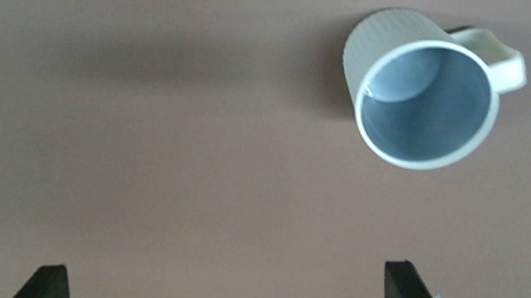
Determine the left-right offset of the cup located at (x=429, y=86) from the fingertips.
[1] right: 13.8 cm
[2] left: 13.8 cm
[1]
Along the approach direction, how far must the gripper still advance to reach the cup located at (x=429, y=86)?
[1] 38.2 cm
[2] 24.5 cm
[2]
Vertically, in the gripper's view, how far is the cup located at (x=429, y=86) from the jaws' center line?
[1] down: 2.3 cm
[2] up: 2.3 cm
[2]
